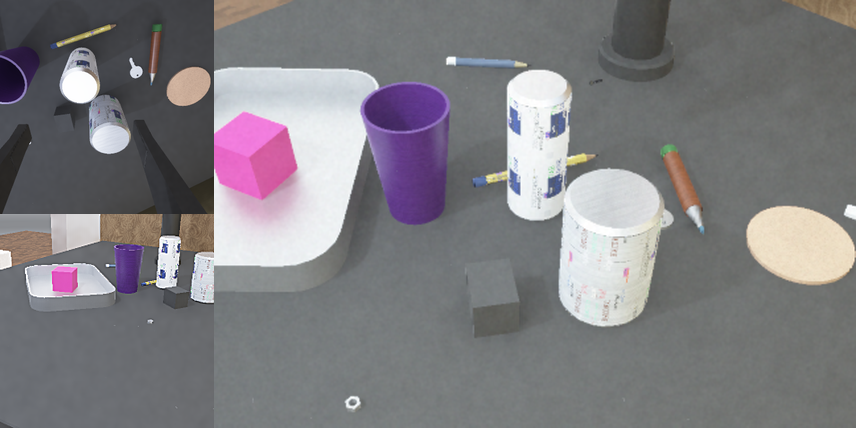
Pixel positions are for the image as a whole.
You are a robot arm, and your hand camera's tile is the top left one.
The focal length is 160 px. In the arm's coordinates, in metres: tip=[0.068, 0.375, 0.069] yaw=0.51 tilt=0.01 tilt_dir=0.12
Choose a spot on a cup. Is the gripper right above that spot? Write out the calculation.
Cup: pixel (4, 74)
Going straight down, the gripper lands at: (83, 87)
Error right in the image ≈ -0.141 m
Error up in the image ≈ -0.007 m (measured in the arm's xy plane; from this camera angle, the point appears above the landing spot)
Image right, in the arm's axes = (cos(yaw), sin(yaw)) = (cos(0.51), sin(0.51)) = (0.873, 0.488)
Image up, in the arm's axes = (-sin(yaw), cos(yaw)) = (-0.488, 0.873)
Move = error right * image right + error up * image up = -0.141 * (0.873, 0.488) + (-0.007) * (-0.488, 0.873) = (-0.120, -0.075) m
Goal = tip + move = (0.068, 0.375) + (-0.120, -0.075) = (-0.052, 0.300) m
Length of the move = sqrt((-0.120)^2 + (-0.075)^2) = 0.142 m
Lined up (within 0.02 m)? 0.142 >= 0.02, so no
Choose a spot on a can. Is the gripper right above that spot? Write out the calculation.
Can: pixel (80, 77)
Going straight down, the gripper lands at: (83, 87)
Error right in the image ≈ -0.003 m
Error up in the image ≈ 0.013 m
Image right, in the arm's axes = (cos(yaw), sin(yaw)) = (cos(0.51), sin(0.51)) = (0.873, 0.488)
Image up, in the arm's axes = (-sin(yaw), cos(yaw)) = (-0.488, 0.873)
Move = error right * image right + error up * image up = -0.003 * (0.873, 0.488) + 0.013 * (-0.488, 0.873) = (-0.009, 0.010) m
Goal = tip + move = (0.068, 0.375) + (-0.009, 0.010) = (0.059, 0.385) m
Length of the move = sqrt((-0.009)^2 + 0.010^2) = 0.013 m
Lined up (within 0.02 m)? 0.013 < 0.02, so yes
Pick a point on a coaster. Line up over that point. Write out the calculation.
Coaster: pixel (188, 86)
Going straight down, the gripper lands at: (83, 87)
Error right in the image ≈ 0.227 m
Error up in the image ≈ -0.067 m
Image right, in the arm's axes = (cos(yaw), sin(yaw)) = (cos(0.51), sin(0.51)) = (0.873, 0.488)
Image up, in the arm's axes = (-sin(yaw), cos(yaw)) = (-0.488, 0.873)
Move = error right * image right + error up * image up = 0.227 * (0.873, 0.488) + (-0.067) * (-0.488, 0.873) = (0.231, 0.052) m
Goal = tip + move = (0.068, 0.375) + (0.231, 0.052) = (0.299, 0.427) m
Length of the move = sqrt(0.231^2 + 0.052^2) = 0.237 m
Already lined up (within 0.02 m)? 0.237 >= 0.02, so no
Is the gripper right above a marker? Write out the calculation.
Marker: pixel (155, 50)
Going straight down, the gripper lands at: (83, 87)
Error right in the image ≈ 0.134 m
Error up in the image ≈ 0.017 m
Image right, in the arm's axes = (cos(yaw), sin(yaw)) = (cos(0.51), sin(0.51)) = (0.873, 0.488)
Image up, in the arm's axes = (-sin(yaw), cos(yaw)) = (-0.488, 0.873)
Move = error right * image right + error up * image up = 0.134 * (0.873, 0.488) + 0.017 * (-0.488, 0.873) = (0.109, 0.080) m
Goal = tip + move = (0.068, 0.375) + (0.109, 0.080) = (0.177, 0.455) m
Length of the move = sqrt(0.109^2 + 0.080^2) = 0.135 m
Lined up (within 0.02 m)? 0.135 >= 0.02, so no
